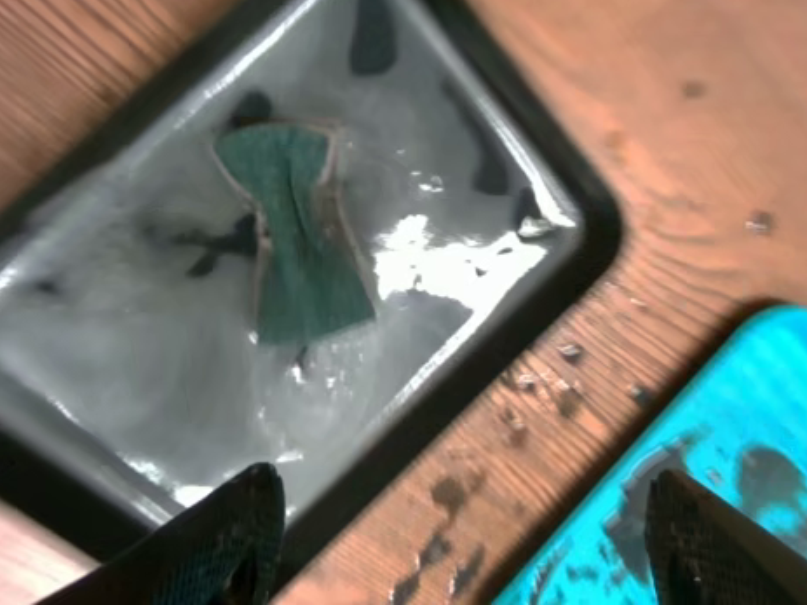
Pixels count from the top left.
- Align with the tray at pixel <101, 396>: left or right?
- The answer is left.
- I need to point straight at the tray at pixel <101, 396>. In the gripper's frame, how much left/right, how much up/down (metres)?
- It's 0.160 m left and 0.078 m down in the gripper's frame.
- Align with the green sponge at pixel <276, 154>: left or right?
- The answer is left.
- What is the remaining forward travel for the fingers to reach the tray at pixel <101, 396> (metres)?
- 0.131 m more.
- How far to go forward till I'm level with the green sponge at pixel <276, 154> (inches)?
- 6.1 in or so.
